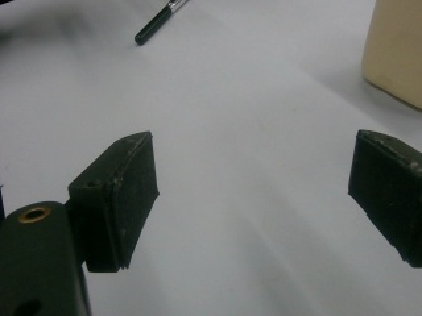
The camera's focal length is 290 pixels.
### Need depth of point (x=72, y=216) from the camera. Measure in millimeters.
73 millimeters

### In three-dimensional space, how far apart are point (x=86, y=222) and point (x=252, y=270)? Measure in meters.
0.12 meters

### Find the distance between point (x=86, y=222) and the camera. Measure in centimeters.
7 centimeters

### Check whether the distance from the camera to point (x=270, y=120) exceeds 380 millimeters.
no

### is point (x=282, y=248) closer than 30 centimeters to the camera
yes

